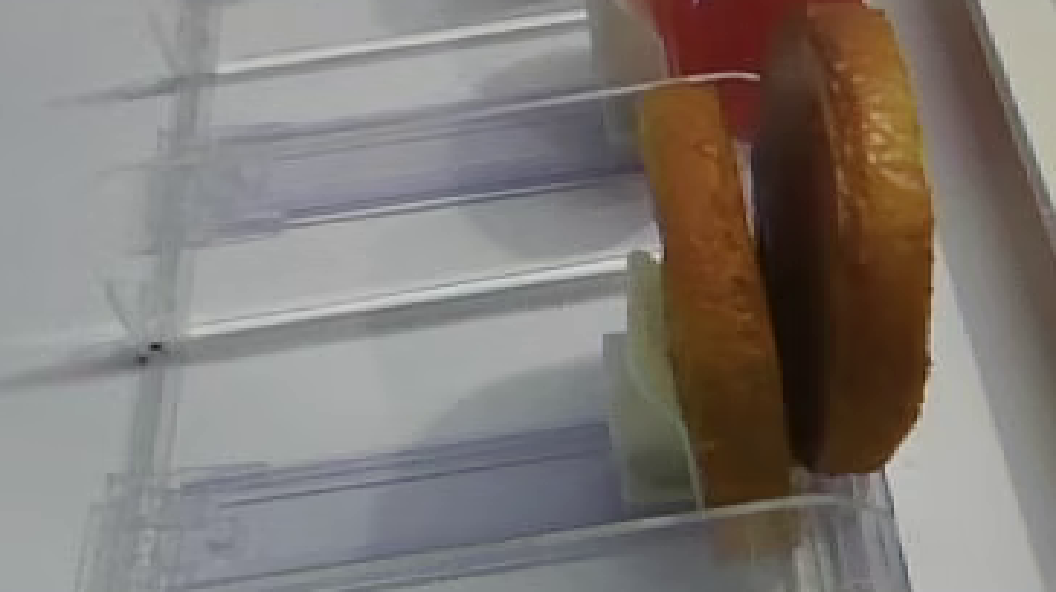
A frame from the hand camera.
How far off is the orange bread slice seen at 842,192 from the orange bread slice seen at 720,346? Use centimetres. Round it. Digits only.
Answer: 4
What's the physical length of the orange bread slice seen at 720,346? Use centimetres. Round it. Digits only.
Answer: 8
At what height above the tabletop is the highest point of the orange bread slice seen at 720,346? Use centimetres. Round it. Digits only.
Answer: 10
